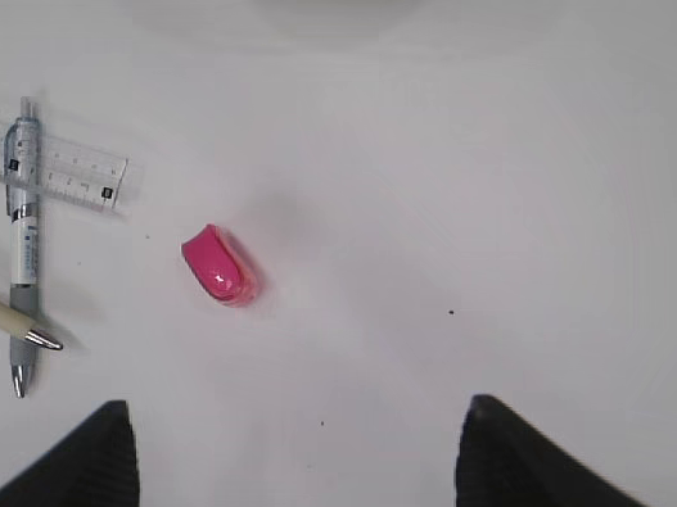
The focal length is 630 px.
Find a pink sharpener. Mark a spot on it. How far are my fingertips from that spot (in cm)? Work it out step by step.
Where the fingertips would meet: at (293, 416), depth ≈ 12.1 cm
Pink sharpener: at (215, 262), depth ≈ 27.5 cm
Ahead = object depth - fingertip depth = 27.5 - 12.1 = 15.4 cm
Right of the fingertips ≈ -3.6 cm
Down from the fingertips ≈ -3.5 cm
Straight-line distance = √(ahead² + right² + down²) = √(15.4² + (-3.6)² + (-3.5)²) = 16.2 cm
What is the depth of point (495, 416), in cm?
10.6
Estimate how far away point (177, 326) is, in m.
0.312
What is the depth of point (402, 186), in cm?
30.2
